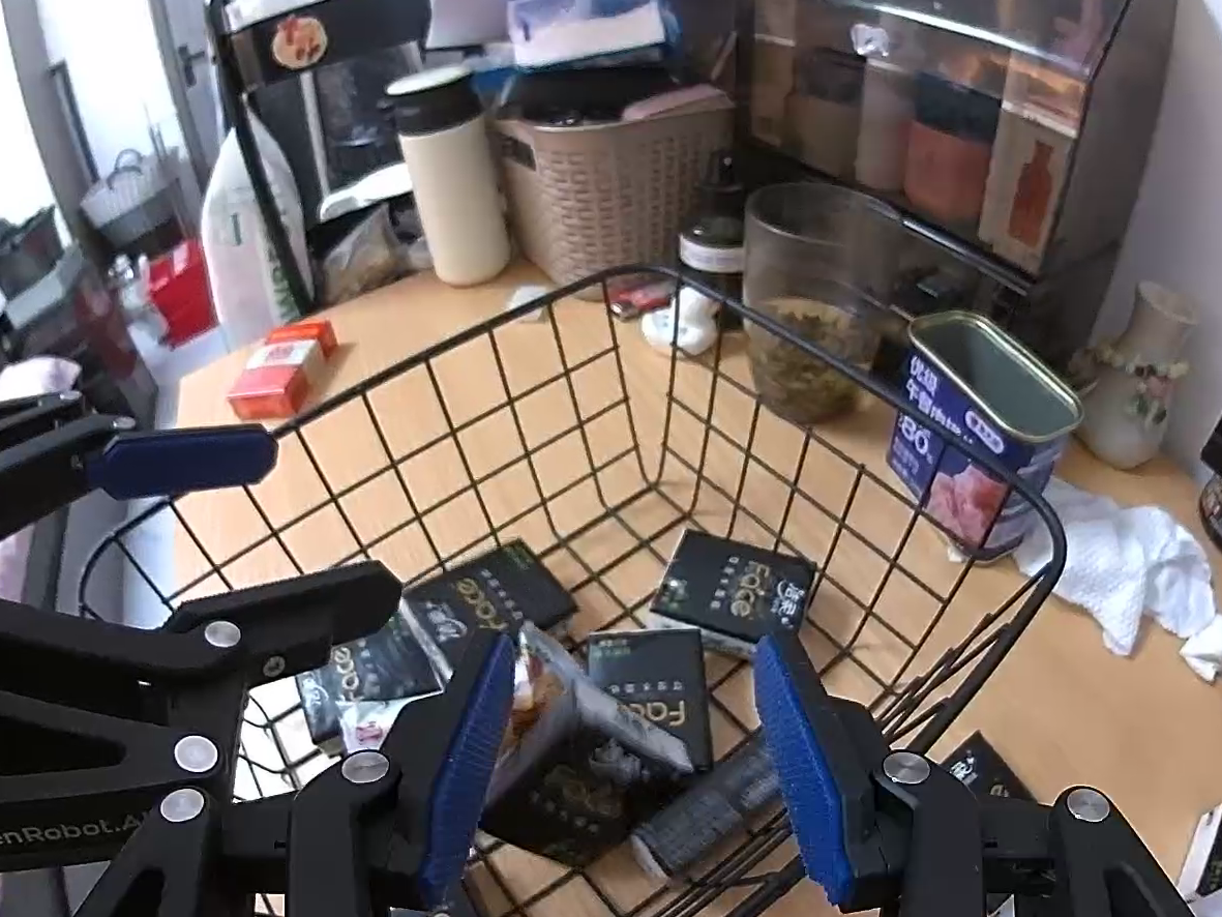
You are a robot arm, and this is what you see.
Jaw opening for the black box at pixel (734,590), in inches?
2.4 inches
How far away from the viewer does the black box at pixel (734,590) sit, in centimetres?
26.0 centimetres
